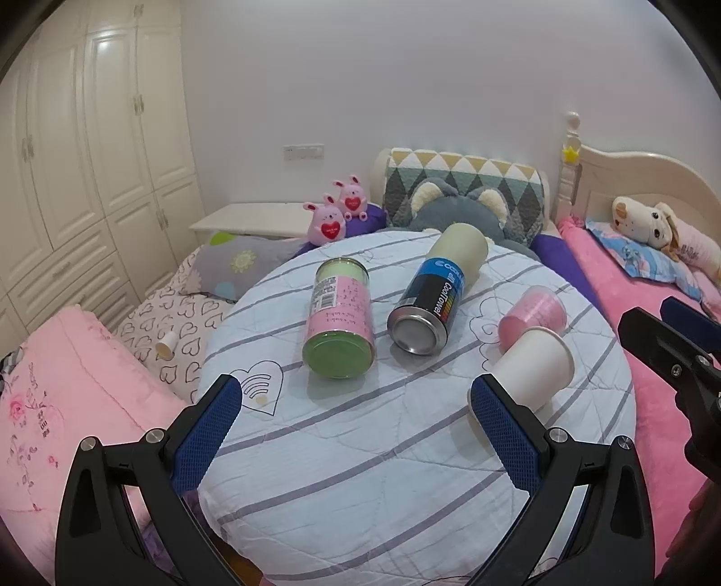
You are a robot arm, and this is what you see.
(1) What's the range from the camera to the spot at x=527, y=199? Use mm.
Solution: 887 mm
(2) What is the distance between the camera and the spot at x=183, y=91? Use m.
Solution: 1.28 m
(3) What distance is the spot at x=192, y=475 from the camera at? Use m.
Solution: 0.06 m
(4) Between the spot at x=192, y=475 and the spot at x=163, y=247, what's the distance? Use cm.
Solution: 199 cm
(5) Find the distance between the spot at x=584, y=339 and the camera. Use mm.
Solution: 272 mm
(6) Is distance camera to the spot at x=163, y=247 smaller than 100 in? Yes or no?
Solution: yes
